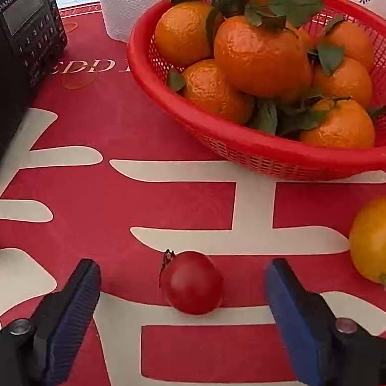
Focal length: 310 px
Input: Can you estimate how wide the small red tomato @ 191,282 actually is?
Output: Around 2.3 centimeters.
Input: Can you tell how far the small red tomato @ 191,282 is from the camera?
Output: Around 10.4 centimeters.
